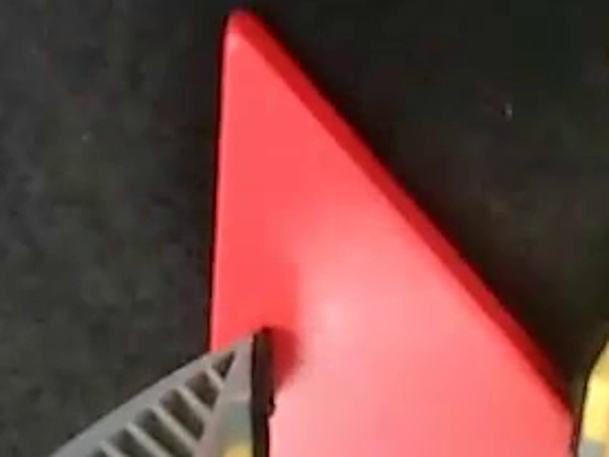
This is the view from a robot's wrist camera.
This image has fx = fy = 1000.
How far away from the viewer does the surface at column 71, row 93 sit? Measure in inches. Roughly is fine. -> Looking through the camera, the surface at column 71, row 93 is about 4 inches away.
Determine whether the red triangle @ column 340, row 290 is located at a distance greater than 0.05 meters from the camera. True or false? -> true
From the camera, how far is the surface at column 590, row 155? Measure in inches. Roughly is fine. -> From the viewpoint of this photo, the surface at column 590, row 155 is 4 inches away.
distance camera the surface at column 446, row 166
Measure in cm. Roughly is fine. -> From the lens, the surface at column 446, row 166 is about 10 centimeters away.
